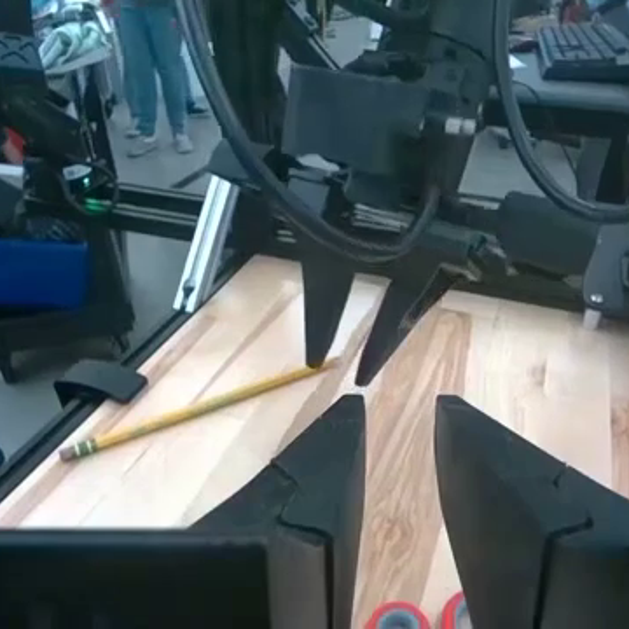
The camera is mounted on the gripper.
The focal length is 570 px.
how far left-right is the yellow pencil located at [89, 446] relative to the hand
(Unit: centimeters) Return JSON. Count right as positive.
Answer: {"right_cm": -16.6}
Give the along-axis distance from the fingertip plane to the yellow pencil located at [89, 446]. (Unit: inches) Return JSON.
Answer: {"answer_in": 7.7}
